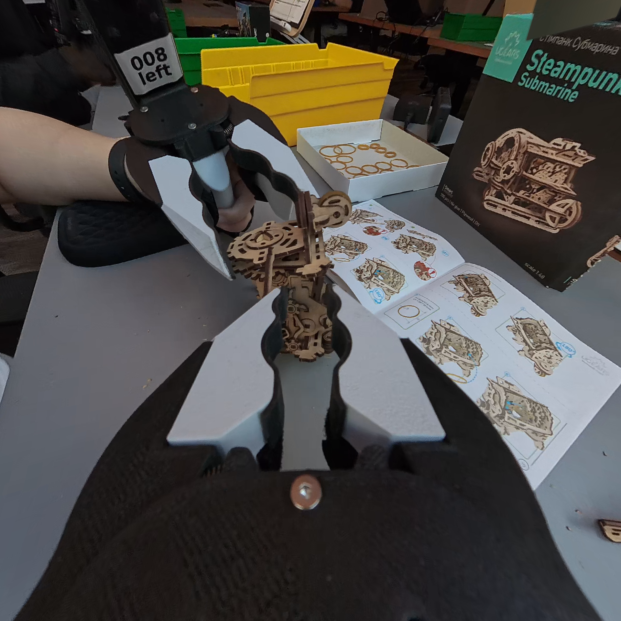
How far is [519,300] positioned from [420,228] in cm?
12.5

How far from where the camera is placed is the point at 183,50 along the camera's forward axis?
617mm

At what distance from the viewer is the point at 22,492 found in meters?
0.149

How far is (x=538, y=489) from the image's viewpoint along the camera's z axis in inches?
6.17

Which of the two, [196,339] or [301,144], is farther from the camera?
[301,144]

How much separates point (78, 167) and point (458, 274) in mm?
411

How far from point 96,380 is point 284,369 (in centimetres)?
13.7

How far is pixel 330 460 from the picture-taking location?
163mm

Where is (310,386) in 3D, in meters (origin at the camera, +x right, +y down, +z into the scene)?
(0.000, 0.057, 0.193)

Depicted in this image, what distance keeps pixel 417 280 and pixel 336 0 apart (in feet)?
13.047

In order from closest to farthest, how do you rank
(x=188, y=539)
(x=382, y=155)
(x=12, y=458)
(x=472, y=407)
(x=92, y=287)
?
1. (x=188, y=539)
2. (x=472, y=407)
3. (x=12, y=458)
4. (x=92, y=287)
5. (x=382, y=155)

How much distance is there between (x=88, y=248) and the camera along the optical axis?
25.4 cm

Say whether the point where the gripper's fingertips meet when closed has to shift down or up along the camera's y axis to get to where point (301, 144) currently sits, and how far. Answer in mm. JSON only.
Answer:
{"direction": "up", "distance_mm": 256}

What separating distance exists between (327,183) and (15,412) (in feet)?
1.298

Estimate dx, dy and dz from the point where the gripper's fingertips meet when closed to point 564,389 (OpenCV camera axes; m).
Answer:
(0.193, 0.073, 0.043)

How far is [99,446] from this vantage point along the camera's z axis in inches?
6.48

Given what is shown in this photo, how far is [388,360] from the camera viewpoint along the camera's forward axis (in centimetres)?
8.6

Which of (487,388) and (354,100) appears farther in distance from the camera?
(354,100)

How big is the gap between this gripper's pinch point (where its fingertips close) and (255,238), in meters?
0.046

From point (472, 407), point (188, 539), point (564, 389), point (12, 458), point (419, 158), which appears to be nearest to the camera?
point (188, 539)

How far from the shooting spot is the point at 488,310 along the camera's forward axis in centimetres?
23.4

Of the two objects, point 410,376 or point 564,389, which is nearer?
point 410,376

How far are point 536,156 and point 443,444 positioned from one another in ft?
1.000

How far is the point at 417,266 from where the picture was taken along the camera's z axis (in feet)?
0.864

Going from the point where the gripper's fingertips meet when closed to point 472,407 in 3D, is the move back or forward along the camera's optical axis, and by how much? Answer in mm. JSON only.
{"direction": "back", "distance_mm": 83}

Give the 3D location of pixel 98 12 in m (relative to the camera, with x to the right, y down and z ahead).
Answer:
(-0.115, -0.162, 0.142)

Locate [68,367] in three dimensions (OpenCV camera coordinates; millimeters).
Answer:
(-182, 43, 196)
